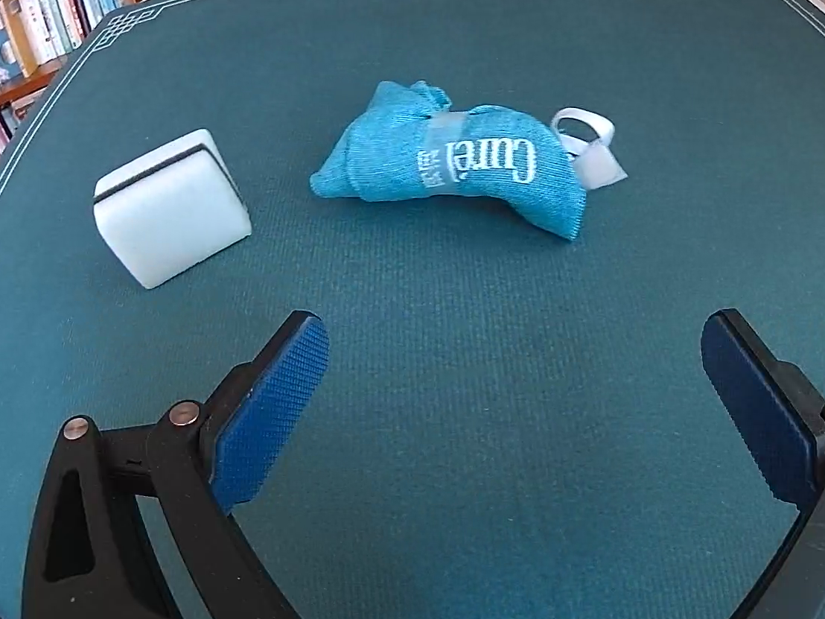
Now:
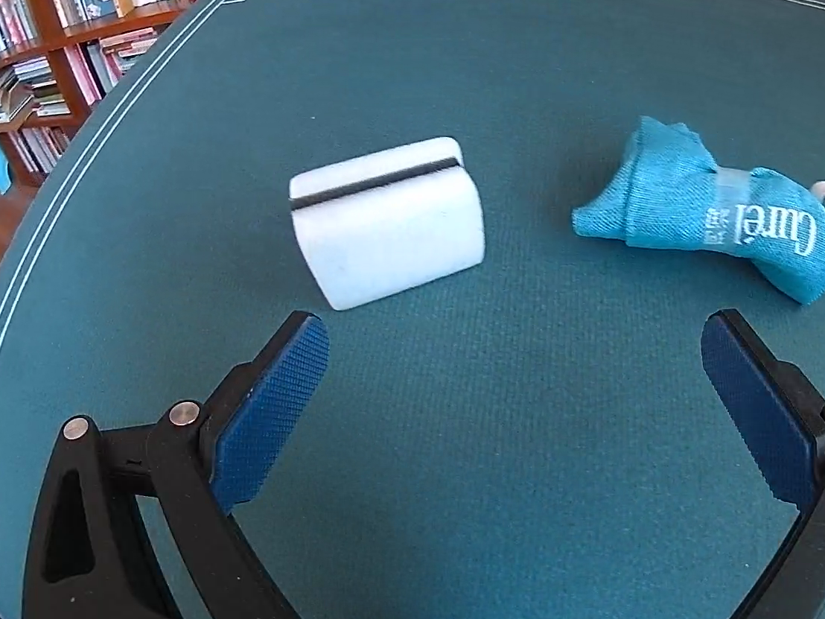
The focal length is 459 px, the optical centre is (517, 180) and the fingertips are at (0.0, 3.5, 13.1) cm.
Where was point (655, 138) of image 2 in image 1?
[381, 98]
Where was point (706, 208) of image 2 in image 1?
[415, 151]
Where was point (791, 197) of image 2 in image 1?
[505, 126]
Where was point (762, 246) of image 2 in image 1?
[478, 180]
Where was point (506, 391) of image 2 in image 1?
[265, 342]
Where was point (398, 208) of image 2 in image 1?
[162, 192]
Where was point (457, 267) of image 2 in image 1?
[230, 239]
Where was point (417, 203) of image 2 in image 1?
[174, 186]
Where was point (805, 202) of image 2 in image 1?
[521, 129]
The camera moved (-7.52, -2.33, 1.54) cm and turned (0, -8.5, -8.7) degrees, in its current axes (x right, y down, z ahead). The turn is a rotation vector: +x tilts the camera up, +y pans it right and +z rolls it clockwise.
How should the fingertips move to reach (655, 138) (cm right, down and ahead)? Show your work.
Same point in image 1: (381, 98)
Lens distortion: small
Without the rotation = (381, 98) rotated by (0, 8.5, 8.7) degrees = (466, 86)
Parallax in x = 466 - 655 = -189 px
Pixels from centre = 466 - 517 = -51 px
Depth = (focal length * move right - pixels from centre * move ahead) / parallax = (459 * (-7.52) - (-51) * 1.54) / (-189) = (-3451.68 - (-78.54)) / (-189) = -3373.14 / (-189) = 17.8 cm
Right of the camera ~ 5.5 cm
Down from the camera ~ -1.7 cm
Offset = (right, down, depth) - fingertips = (5.5, -1.7, 17.8) - (0.0, 3.5, 13.1) = (5.5, -5.2, 4.7) cm
Would the fingertips close on that exact spot? no
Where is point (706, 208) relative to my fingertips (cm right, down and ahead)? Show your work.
Same point in image 1: (415, 151)
Lens distortion: small
Without the rotation = (415, 151) rotated by (0, 8.5, 8.7) degrees = (490, 142)
Parallax in x = 490 - 706 = -216 px
Pixels from centre = 490 - 517 = -27 px
Depth = (focal length * move right - pixels from centre * move ahead) / parallax = (459 * (-7.52) - (-27) * 1.54) / (-216) = (-3451.68 - (-41.58)) / (-216) = -3410.1 / (-216) = 15.8 cm
Right of the camera ~ 6.9 cm
Down from the camera ~ 1.0 cm
Offset = (right, down, depth) - fingertips = (6.9, 1.0, 15.8) - (0.0, 3.5, 13.1) = (6.9, -2.5, 2.7) cm
Would the fingertips close on that exact spot? no
